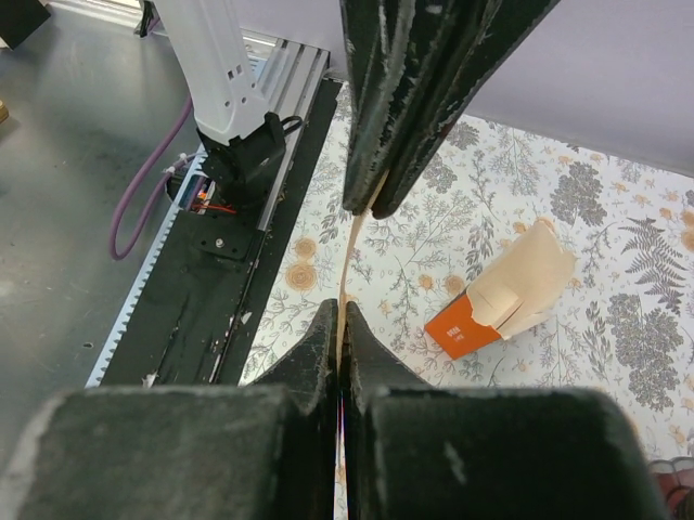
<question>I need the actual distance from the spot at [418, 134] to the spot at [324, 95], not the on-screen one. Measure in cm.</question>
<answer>Estimated: 62.7 cm.</answer>
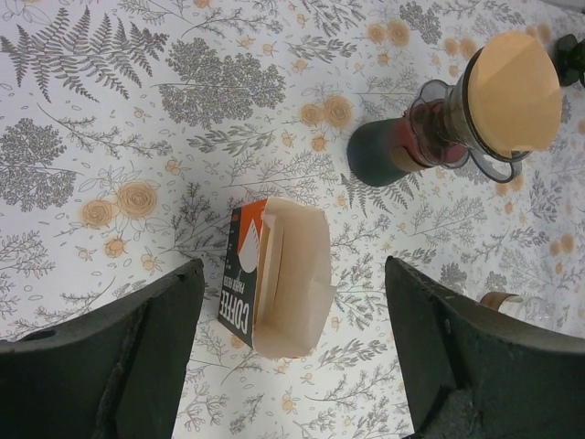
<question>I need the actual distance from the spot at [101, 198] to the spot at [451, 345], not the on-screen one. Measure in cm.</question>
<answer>Estimated: 37.7 cm.</answer>
